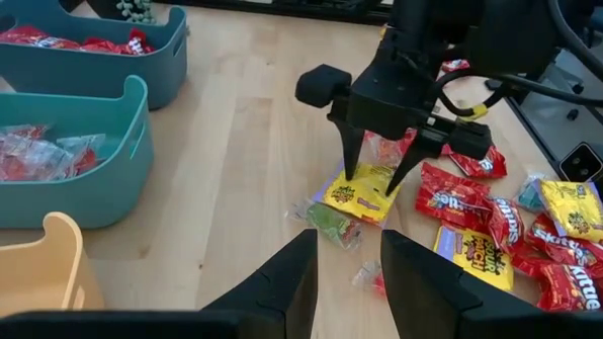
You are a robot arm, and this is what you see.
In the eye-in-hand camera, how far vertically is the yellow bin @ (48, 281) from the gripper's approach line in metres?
Approximately 0.094 m down.
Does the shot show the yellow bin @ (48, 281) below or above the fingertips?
The yellow bin @ (48, 281) appears below the fingertips in the shot.
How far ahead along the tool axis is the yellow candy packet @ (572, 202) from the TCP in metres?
Roughly 0.229 m ahead of the tips.
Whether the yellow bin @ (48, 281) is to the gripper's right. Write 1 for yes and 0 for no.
0
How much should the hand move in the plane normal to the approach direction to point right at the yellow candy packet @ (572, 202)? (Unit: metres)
Shift 0.256 m right and 0.083 m down.
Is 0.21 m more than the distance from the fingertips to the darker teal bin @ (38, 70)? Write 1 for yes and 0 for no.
0
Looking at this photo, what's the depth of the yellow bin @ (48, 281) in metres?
Roughly 0.240 m.
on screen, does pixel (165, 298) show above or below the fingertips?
In the image, pixel (165, 298) is below the fingertips.
